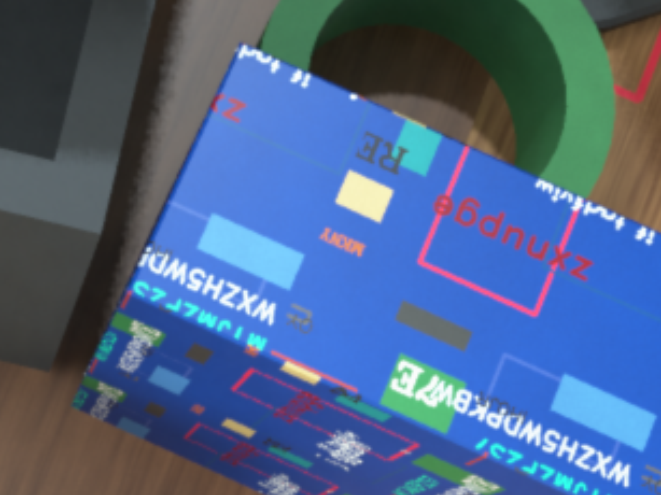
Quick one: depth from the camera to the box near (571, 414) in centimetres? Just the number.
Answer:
41.3
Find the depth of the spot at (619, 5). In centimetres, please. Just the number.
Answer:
60.7
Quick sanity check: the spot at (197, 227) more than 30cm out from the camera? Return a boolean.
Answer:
true
